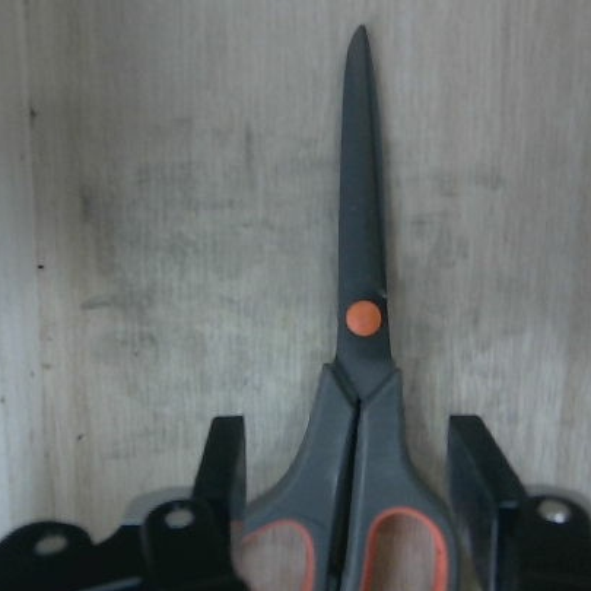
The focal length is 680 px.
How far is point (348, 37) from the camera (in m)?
0.188
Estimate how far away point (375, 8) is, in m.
0.186
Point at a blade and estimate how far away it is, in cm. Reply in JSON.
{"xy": [362, 257], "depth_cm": 19.0}
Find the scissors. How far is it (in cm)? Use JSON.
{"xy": [352, 479], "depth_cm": 19.8}
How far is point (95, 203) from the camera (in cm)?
20.1
